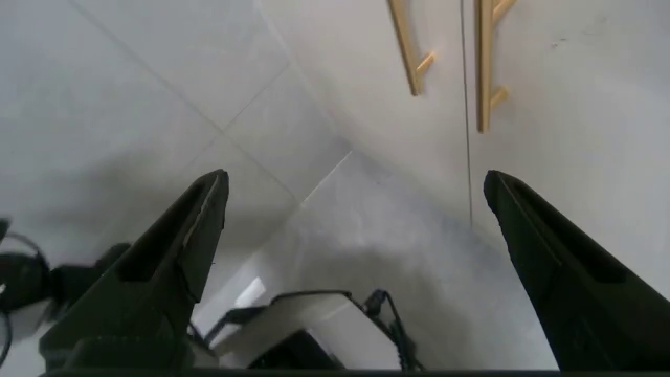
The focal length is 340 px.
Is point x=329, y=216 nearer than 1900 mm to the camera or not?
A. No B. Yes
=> B
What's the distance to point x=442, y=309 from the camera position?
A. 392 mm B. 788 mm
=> B
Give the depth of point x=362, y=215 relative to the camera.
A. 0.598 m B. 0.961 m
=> B
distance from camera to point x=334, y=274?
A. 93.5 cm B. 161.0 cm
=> A
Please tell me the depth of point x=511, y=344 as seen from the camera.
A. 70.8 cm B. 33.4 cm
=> A
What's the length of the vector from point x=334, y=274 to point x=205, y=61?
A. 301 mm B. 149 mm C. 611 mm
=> C
